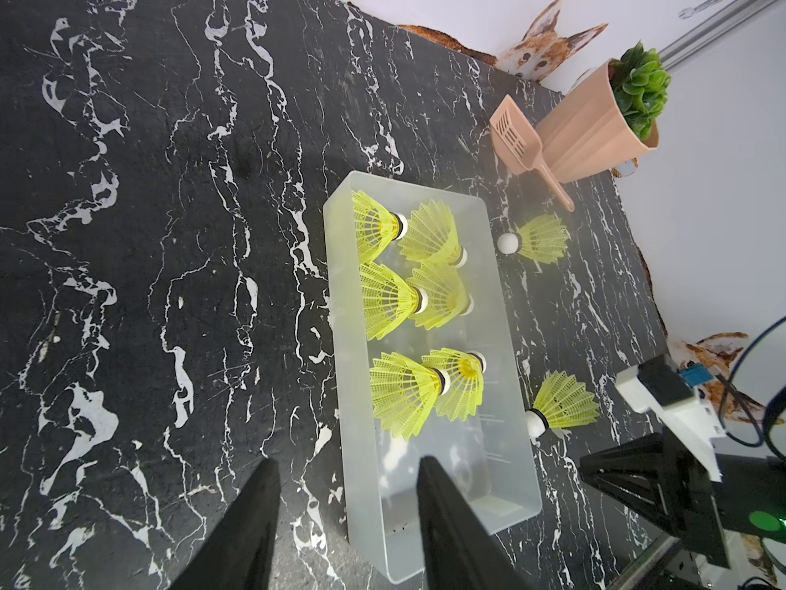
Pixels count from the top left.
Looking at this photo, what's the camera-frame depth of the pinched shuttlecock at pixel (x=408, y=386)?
0.275 meters.
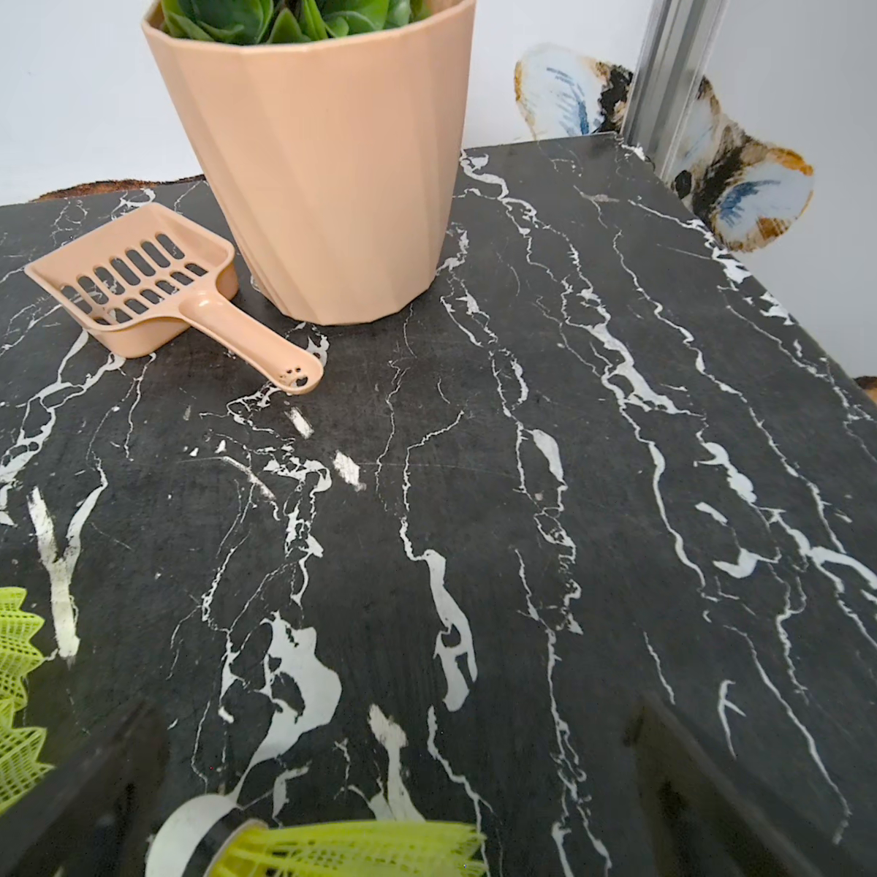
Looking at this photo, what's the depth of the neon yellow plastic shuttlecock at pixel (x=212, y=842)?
0.120 meters.
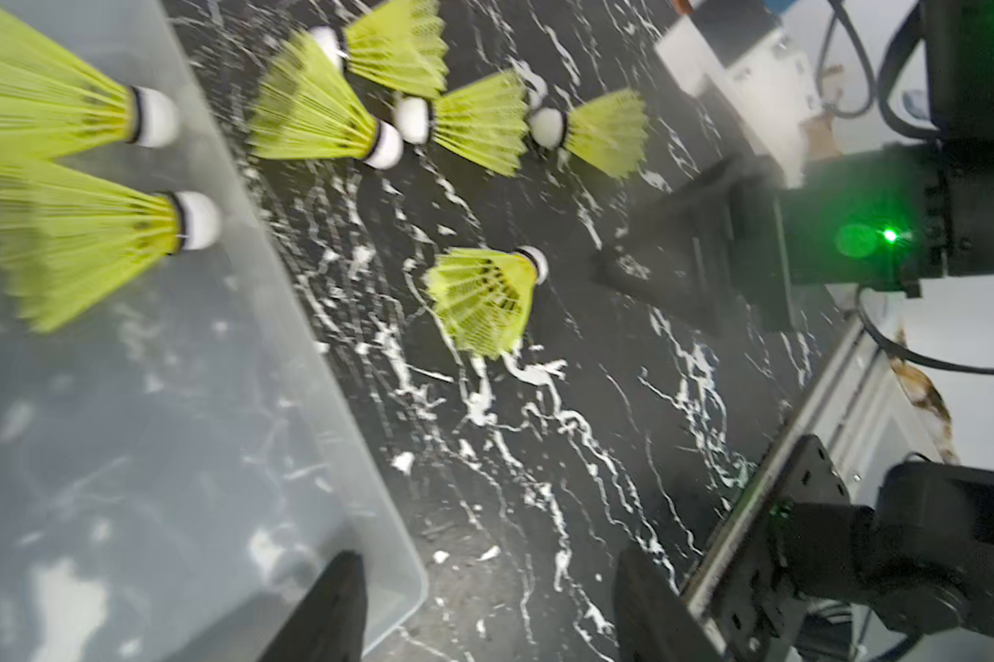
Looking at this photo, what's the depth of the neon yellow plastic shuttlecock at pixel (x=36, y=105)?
0.206 meters.
